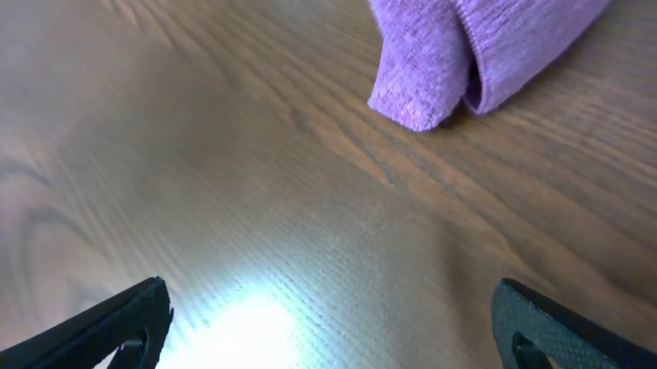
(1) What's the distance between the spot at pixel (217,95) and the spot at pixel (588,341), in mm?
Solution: 295
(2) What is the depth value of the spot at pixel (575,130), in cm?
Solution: 19.8
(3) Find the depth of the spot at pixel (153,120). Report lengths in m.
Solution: 0.309
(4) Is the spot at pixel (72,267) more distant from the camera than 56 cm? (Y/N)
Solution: N.
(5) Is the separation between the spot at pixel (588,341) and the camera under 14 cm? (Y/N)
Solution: Y.
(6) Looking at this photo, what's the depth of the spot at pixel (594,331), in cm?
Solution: 6.6
